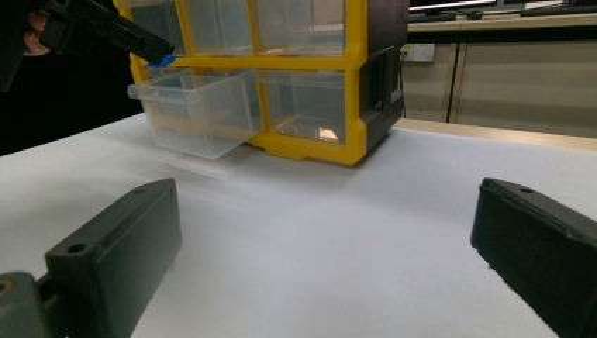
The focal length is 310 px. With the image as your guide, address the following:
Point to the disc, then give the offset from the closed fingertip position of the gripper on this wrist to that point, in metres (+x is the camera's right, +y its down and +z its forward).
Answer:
(165, 61), offset (-0.129, -0.104, 0.163)

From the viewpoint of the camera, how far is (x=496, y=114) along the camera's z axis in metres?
1.371

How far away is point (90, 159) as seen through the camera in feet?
1.444

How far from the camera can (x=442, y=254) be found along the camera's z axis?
0.711 feet

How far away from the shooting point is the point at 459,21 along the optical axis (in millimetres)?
1280

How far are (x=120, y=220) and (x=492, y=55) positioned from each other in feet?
5.170

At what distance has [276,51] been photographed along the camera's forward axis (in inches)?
13.46

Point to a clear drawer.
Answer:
[196,111]

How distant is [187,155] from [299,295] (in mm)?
285

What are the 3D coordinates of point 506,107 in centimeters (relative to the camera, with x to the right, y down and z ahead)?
(91.7, -26.8, 133.9)

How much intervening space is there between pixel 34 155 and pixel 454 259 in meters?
0.595

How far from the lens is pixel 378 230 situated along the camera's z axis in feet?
0.809

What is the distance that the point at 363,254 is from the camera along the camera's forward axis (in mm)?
225

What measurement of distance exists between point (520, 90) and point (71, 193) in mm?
1563

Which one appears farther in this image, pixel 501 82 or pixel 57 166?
pixel 501 82

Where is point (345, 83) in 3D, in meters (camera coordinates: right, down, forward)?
(0.046, -0.082, 0.298)

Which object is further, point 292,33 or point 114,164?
point 114,164

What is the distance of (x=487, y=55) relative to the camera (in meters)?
1.299
